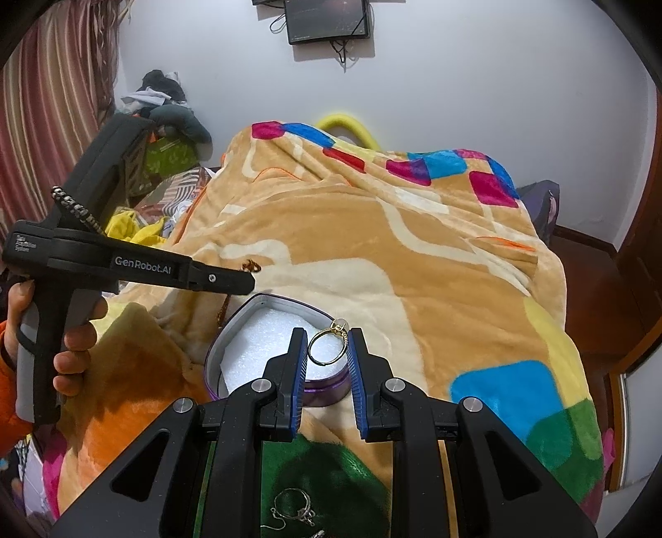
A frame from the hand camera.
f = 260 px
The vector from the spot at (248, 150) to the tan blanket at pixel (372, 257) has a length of 19 in.
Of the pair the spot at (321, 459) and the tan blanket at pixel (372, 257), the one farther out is the tan blanket at pixel (372, 257).
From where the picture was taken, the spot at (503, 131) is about 36 in away.
